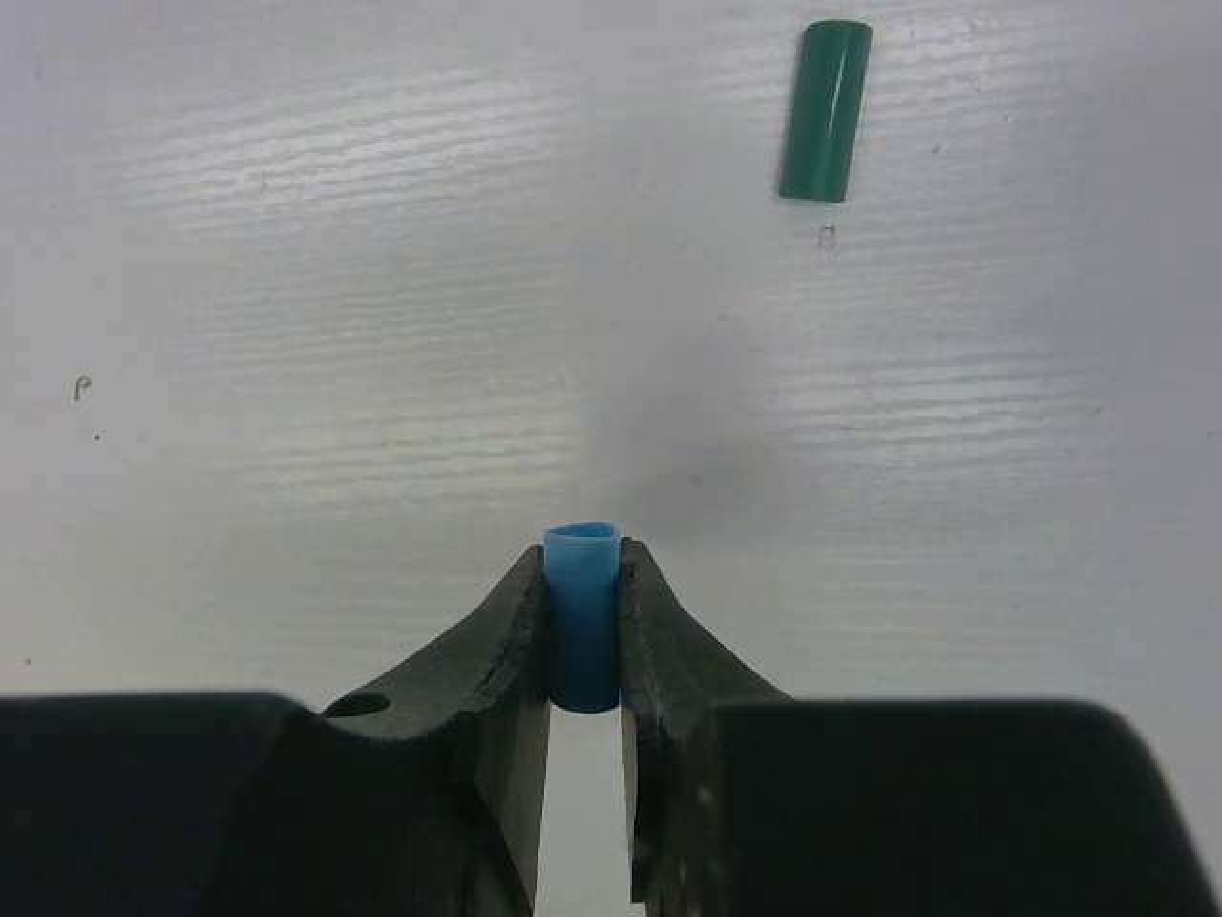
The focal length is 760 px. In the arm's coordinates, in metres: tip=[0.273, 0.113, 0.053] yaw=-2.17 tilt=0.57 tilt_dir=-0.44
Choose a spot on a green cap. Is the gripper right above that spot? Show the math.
Green cap: pixel (833, 56)
Where the gripper would land: (588, 561)
Offset right in the image: about 0.044 m
Offset up in the image: about 0.092 m
Image right, in the arm's axes = (cos(yaw), sin(yaw)) = (cos(-2.17), sin(-2.17)) = (-0.564, -0.826)
Image up, in the arm's axes = (-sin(yaw), cos(yaw)) = (0.826, -0.564)
Move = offset right * image right + offset up * image up = 0.044 * (-0.564, -0.826) + 0.092 * (0.826, -0.564) = (0.051, -0.088) m
New position = tip + move = (0.273, 0.113) + (0.051, -0.088) = (0.324, 0.025) m
Distance to move = sqrt(0.051^2 + (-0.088)^2) = 0.102 m
Lined up (within 0.02 m)? 0.102 >= 0.02, so no
